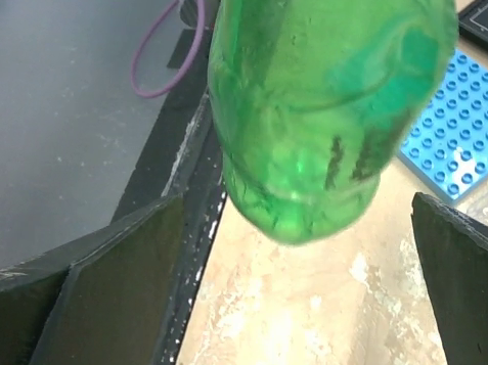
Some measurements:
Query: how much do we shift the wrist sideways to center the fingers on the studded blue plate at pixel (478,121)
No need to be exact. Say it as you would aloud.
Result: right by one hundred sixty-nine millimetres
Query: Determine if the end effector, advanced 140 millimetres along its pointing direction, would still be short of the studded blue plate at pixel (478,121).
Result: yes
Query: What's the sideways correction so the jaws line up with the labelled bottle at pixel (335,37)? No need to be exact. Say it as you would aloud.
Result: right by nine millimetres
